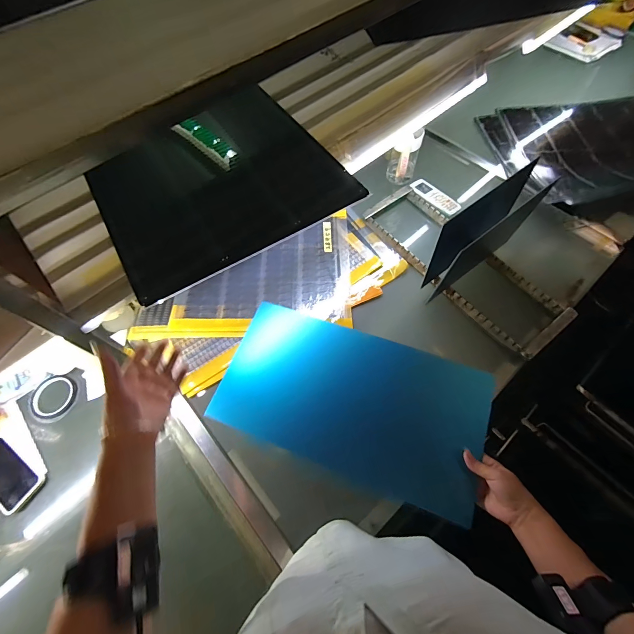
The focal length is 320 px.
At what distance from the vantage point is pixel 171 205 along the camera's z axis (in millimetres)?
527

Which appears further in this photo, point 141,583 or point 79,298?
point 79,298

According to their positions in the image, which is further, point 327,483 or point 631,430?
point 631,430

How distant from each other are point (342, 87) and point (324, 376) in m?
0.632

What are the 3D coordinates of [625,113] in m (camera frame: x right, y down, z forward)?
(1.040, -0.685, 1.084)

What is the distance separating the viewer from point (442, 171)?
1.095m

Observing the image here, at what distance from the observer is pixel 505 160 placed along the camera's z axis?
1010 millimetres

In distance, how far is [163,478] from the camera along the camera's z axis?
25.26 inches

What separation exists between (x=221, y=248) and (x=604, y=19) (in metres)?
1.897

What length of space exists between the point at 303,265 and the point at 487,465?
1.902ft

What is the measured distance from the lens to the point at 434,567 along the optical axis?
25.4 centimetres

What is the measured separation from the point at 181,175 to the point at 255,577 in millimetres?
716

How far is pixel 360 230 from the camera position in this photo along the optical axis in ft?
2.910

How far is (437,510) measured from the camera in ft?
1.855

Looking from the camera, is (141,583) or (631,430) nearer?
(141,583)

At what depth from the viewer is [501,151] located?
39.76 inches

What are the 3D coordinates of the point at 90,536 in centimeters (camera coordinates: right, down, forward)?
(-22.1, 21.4, 31.3)

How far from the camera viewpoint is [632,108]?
3.552 feet

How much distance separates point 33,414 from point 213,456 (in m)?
0.412

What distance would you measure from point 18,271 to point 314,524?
2.064 ft

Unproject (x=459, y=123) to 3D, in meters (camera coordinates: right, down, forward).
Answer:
(0.491, -0.666, 1.110)

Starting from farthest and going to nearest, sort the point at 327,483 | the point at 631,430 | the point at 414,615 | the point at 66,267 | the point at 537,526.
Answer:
the point at 631,430, the point at 327,483, the point at 66,267, the point at 537,526, the point at 414,615

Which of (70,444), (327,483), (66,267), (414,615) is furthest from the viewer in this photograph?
(70,444)
